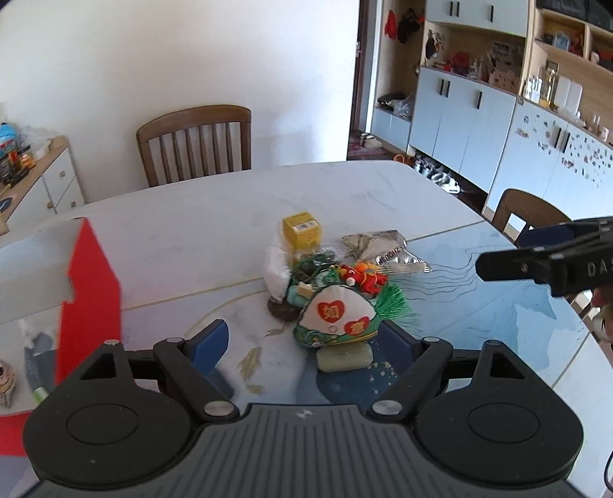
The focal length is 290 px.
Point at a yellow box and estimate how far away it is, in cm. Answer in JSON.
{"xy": [301, 229], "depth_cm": 29.5}
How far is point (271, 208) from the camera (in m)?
0.451
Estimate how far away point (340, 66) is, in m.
1.094
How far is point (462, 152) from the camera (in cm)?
193.9
